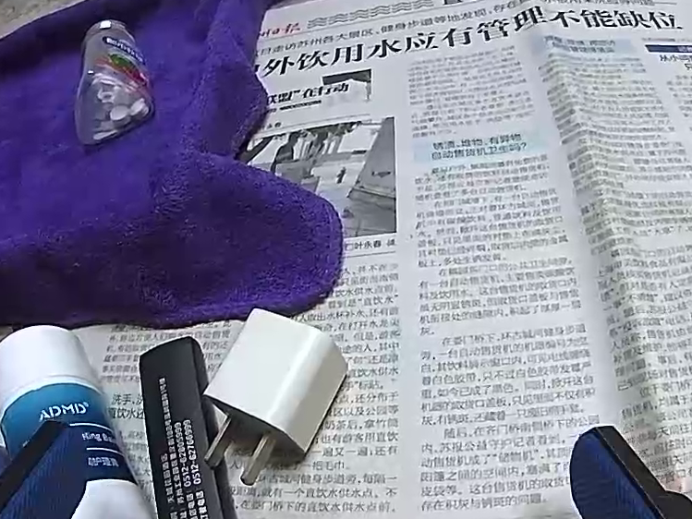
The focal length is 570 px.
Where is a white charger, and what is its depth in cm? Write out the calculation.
Location: (280, 379)
Opposite edges: (217, 373), (319, 426)
Size in pixels = √((319 − 217)² + (426 − 373)²) = 115 px
Physical size ≈ 3.1 cm
Depth = focal length × physical size / size in pixels = 570 × 3.1 / 115 = 15.4 cm
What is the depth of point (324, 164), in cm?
21.8
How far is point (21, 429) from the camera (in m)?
0.14
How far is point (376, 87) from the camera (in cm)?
23.8
